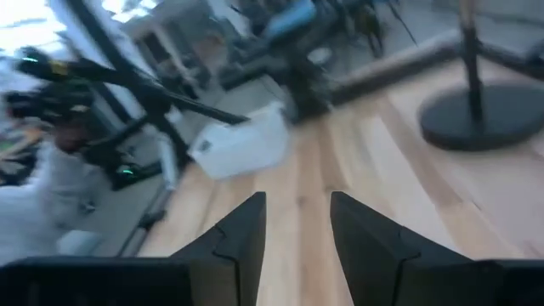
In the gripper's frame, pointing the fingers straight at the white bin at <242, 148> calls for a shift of 7.3 centimeters to the left and 12.4 centimeters down.
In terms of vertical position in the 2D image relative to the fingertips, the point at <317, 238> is further down.
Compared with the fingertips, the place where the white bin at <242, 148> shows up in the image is higher.
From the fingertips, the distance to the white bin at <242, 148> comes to 44.4 centimeters.
